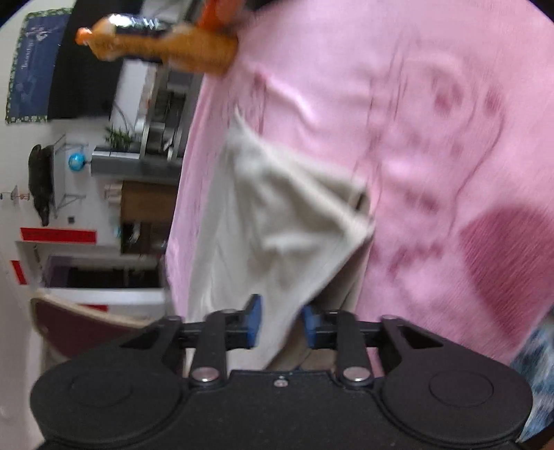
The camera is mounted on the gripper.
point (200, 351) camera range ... 7 cm.
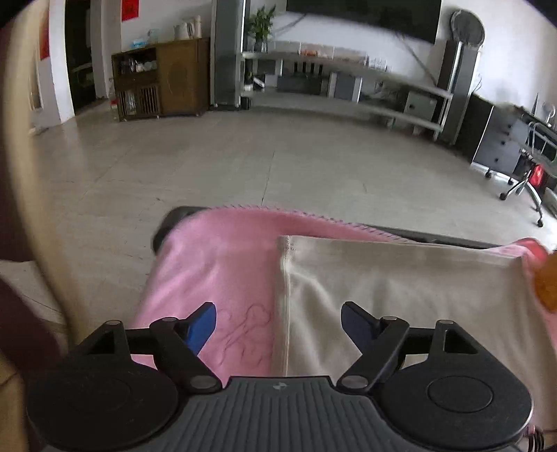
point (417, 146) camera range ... 169 cm.
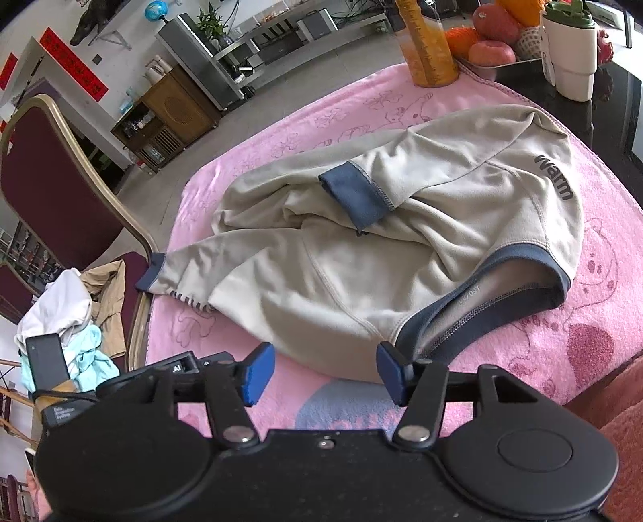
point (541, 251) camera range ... 19 cm.
